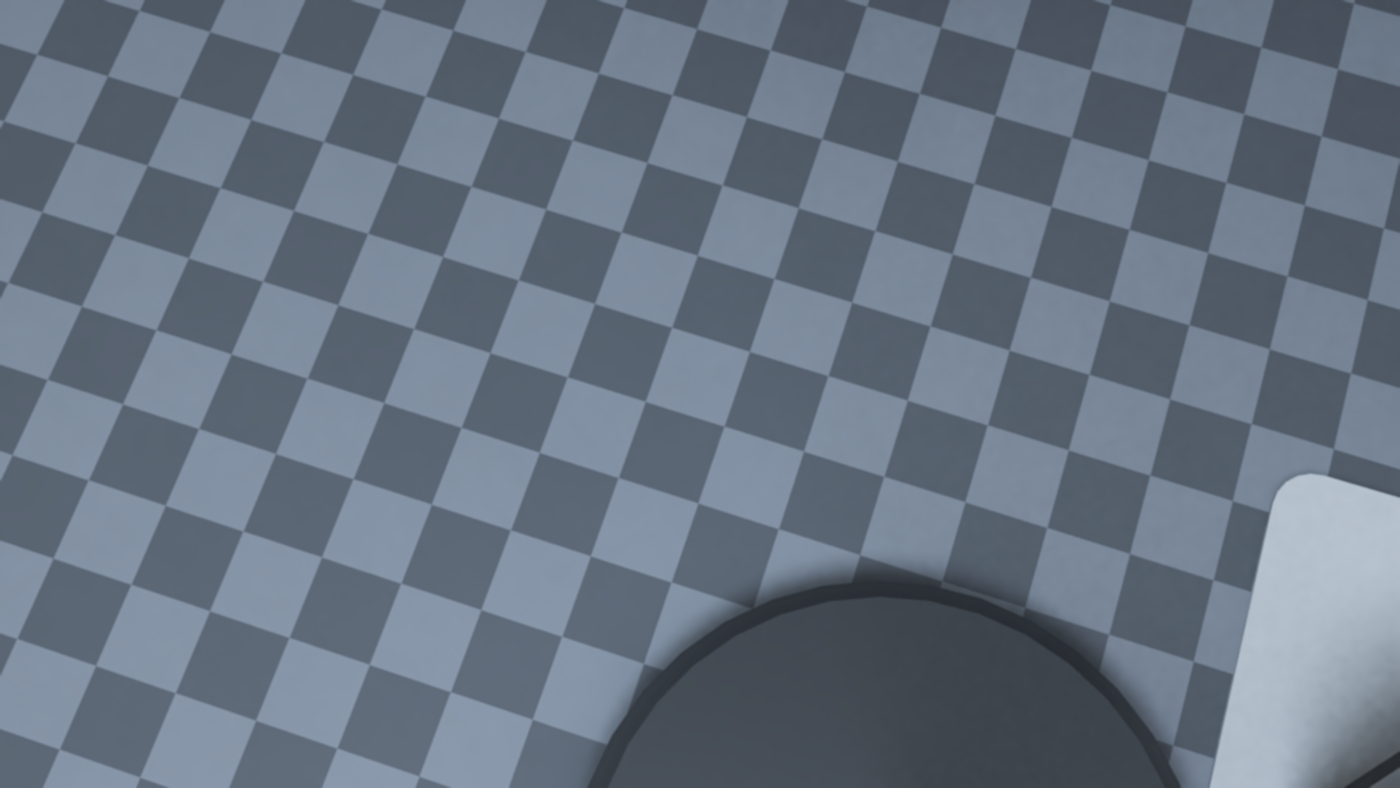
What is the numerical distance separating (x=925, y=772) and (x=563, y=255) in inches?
6.61

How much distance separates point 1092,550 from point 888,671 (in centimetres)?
6.8

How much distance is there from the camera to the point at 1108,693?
41.4cm

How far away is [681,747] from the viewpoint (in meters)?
0.409

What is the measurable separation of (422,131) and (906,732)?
0.211 metres

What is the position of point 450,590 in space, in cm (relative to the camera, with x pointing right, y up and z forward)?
(-6.4, -5.0, 44.1)

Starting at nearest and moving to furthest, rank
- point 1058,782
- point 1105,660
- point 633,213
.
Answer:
point 1058,782, point 1105,660, point 633,213

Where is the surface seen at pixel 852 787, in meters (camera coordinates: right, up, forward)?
(0.036, -0.093, 0.406)

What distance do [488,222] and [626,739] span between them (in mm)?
149

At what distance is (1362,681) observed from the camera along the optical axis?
1.413 ft

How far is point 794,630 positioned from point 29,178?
0.809 feet

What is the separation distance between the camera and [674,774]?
0.407 metres

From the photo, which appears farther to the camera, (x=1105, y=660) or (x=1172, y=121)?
(x=1172, y=121)

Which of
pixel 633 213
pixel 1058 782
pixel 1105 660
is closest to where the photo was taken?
pixel 1058 782

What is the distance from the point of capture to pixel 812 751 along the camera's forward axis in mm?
409

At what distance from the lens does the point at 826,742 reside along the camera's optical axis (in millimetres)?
409

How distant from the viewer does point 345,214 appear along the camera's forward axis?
0.473 meters

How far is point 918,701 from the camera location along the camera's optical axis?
1.352ft

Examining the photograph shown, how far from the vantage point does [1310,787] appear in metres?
0.423

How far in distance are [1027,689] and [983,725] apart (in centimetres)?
1.4

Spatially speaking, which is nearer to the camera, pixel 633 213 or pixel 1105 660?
pixel 1105 660

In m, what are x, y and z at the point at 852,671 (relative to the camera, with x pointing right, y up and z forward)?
(0.037, -0.067, 0.414)
